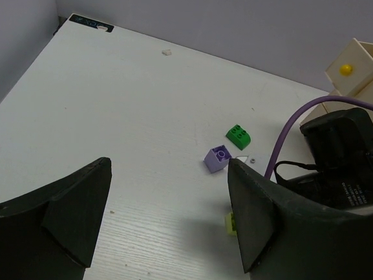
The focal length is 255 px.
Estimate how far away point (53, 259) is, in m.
0.08
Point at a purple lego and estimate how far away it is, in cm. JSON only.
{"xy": [219, 158], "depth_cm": 46.0}
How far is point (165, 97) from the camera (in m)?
0.57
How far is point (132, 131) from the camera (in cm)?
49.3
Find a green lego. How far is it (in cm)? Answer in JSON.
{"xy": [238, 134], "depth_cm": 53.1}
